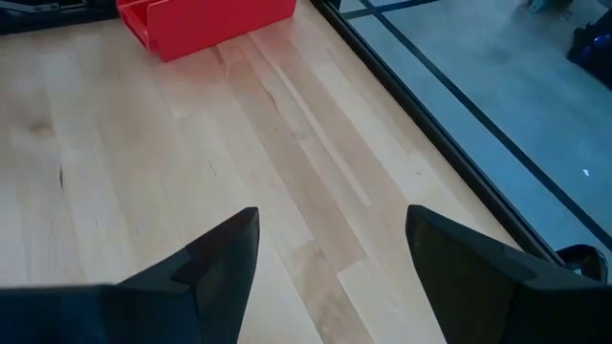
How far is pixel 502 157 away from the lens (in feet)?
5.168

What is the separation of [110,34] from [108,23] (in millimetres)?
31

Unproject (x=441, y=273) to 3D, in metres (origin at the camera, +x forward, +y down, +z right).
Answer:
(0.085, 0.028, 0.037)

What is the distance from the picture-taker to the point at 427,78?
1.815 metres

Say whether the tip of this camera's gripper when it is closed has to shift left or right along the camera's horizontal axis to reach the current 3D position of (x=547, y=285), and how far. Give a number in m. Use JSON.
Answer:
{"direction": "right", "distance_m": 0.036}

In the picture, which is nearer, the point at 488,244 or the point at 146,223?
the point at 488,244

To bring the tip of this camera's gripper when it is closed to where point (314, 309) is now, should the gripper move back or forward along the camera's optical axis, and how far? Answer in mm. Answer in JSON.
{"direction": "forward", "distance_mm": 223}

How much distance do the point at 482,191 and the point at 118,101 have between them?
0.527 m

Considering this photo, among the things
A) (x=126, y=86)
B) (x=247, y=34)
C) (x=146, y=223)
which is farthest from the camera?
(x=247, y=34)

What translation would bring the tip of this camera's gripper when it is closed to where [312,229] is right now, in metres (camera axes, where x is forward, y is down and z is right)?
(0.269, 0.052, -0.003)

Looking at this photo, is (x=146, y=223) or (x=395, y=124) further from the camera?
(x=395, y=124)

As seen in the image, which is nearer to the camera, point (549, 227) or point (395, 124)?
point (395, 124)

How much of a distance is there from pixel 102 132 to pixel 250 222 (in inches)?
15.98

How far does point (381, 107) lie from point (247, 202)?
0.267 metres

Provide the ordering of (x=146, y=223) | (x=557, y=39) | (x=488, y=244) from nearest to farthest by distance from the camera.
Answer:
(x=488, y=244) → (x=146, y=223) → (x=557, y=39)

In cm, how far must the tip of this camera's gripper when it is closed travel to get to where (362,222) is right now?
29.5

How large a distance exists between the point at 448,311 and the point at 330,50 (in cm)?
54.4

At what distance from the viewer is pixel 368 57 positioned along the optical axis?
54.6cm

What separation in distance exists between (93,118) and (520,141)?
1.890 metres

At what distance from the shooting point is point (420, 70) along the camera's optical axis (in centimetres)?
184.8

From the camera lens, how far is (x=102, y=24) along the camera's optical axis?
1.693 ft

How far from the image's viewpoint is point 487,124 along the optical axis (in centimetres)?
168.9

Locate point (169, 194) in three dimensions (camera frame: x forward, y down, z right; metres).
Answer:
(0.376, 0.028, -0.165)

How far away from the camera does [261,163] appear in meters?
0.416

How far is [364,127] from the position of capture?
1.563 ft

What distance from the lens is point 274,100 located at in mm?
479

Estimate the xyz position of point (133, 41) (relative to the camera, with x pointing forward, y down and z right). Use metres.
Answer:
(0.504, -0.212, -0.282)
